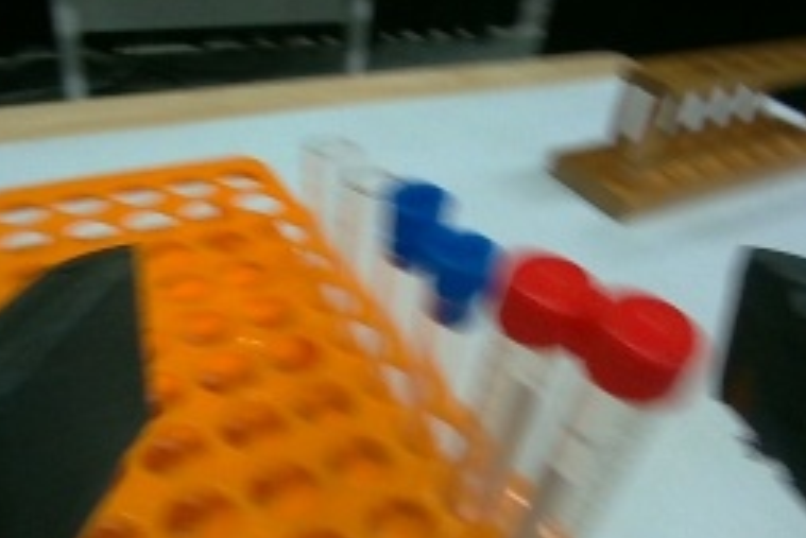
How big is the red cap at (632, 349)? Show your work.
Physical size ≈ 2.0 cm
Edges: (598, 384), (674, 307)
Size in the image = √((674 − 598)² + (384 − 307)²) = 108 px
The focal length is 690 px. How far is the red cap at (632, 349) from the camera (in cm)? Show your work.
Distance = focal length × physical size ÷ size in the image = 690 × 2.0 ÷ 108 = 12.8 cm
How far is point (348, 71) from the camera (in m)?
1.939
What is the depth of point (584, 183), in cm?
42.7
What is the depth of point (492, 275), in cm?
15.4
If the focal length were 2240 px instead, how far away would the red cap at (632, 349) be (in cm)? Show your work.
Distance = focal length × physical size ÷ size in the image = 2240 × 2.0 ÷ 108 = 41.5 cm
